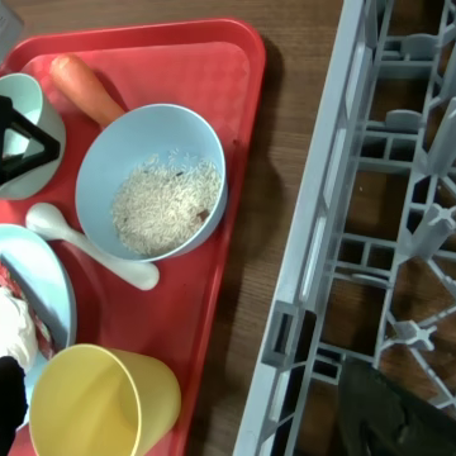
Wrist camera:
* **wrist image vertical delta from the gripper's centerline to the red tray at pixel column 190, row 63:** 52 mm up
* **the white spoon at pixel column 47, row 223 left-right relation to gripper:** left
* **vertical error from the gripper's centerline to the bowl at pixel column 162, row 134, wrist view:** 2 mm up
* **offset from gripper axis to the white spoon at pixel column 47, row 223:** 120 mm left, 78 mm down
